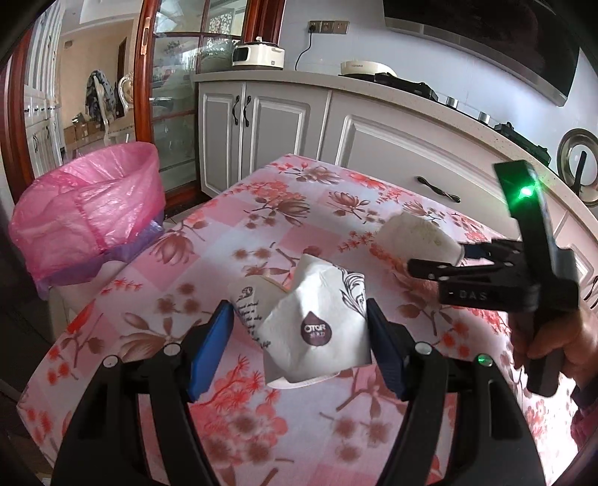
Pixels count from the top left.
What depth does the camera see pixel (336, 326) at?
Approx. 0.088m.
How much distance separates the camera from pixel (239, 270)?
Approx. 0.208m.
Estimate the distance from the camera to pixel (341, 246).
Approx. 0.253m.
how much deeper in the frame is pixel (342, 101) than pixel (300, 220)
Approx. 0.261m.
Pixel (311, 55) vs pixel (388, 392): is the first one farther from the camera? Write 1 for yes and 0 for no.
1
